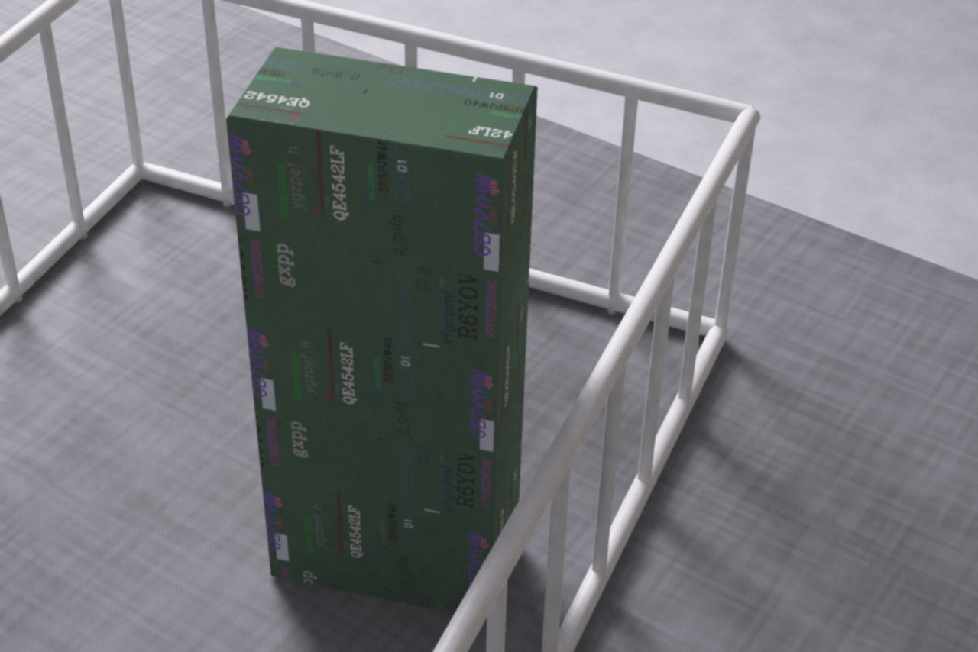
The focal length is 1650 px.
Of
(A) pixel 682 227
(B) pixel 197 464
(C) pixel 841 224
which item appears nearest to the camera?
(A) pixel 682 227

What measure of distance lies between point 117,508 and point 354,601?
98 mm

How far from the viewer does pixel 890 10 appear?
7.350ft

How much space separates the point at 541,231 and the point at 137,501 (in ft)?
0.741

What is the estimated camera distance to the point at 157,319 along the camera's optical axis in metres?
0.679

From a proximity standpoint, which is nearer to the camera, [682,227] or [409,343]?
[409,343]

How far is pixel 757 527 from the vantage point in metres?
0.597

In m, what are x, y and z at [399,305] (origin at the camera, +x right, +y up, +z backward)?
(-0.026, 0.006, -0.480)

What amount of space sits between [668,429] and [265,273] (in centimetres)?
19.9

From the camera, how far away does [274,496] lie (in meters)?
0.547

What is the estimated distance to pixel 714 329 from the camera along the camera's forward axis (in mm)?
668

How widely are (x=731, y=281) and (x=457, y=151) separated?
239 mm

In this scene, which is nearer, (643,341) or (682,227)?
(682,227)

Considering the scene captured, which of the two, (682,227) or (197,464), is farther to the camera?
(197,464)

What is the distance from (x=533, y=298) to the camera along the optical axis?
69.5cm

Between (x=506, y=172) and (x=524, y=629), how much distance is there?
7.29 inches

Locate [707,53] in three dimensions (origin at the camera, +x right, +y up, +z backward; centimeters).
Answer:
(28.4, 35.5, -214.4)

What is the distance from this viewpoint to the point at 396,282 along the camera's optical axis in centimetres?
47.4

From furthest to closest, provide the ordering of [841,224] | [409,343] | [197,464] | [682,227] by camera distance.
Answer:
1. [841,224]
2. [197,464]
3. [682,227]
4. [409,343]

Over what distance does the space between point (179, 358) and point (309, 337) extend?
179mm

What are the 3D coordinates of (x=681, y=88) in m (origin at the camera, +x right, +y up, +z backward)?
(0.243, 0.300, -2.078)

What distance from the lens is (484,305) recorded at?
18.57 inches

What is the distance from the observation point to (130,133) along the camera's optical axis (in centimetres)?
73.7
